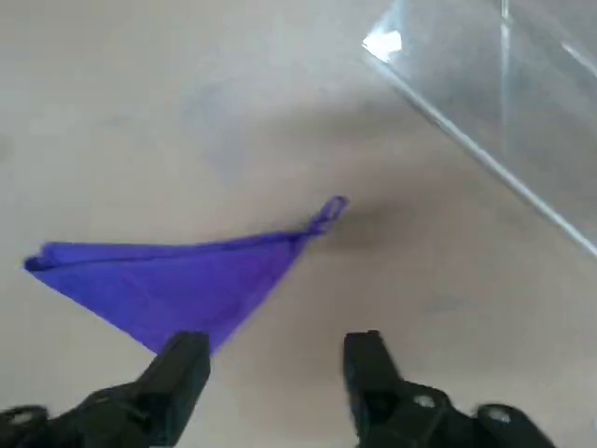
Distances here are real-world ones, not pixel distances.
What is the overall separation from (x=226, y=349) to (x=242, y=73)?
266 mm

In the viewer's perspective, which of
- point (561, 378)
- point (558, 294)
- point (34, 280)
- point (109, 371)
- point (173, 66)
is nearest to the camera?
point (173, 66)

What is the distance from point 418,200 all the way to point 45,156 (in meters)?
0.33

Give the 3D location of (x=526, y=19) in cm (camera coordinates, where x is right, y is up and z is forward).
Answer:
(15.0, 13.9, 23.8)

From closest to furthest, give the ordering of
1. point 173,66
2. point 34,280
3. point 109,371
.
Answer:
point 173,66
point 34,280
point 109,371

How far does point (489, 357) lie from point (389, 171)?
206 millimetres

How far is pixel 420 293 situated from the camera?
0.32 m

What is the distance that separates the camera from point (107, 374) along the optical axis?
0.41m

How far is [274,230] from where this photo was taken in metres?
0.32

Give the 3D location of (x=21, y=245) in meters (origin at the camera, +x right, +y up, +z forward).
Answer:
(-0.279, -0.017, 0.357)

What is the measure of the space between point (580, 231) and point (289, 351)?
276 mm

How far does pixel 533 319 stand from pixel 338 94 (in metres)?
0.26

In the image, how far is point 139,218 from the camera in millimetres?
330

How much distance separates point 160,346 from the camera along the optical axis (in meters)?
0.38

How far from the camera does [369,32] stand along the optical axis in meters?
0.25

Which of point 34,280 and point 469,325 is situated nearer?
point 469,325

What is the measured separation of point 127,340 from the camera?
0.39 m

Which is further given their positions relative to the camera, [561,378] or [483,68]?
[561,378]

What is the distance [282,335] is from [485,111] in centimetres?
26.5

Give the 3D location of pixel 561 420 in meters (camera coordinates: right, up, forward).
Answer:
(0.257, -0.191, 0.355)

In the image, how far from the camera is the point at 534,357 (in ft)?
1.09

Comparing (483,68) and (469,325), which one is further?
(469,325)

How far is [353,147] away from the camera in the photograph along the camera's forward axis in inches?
11.20
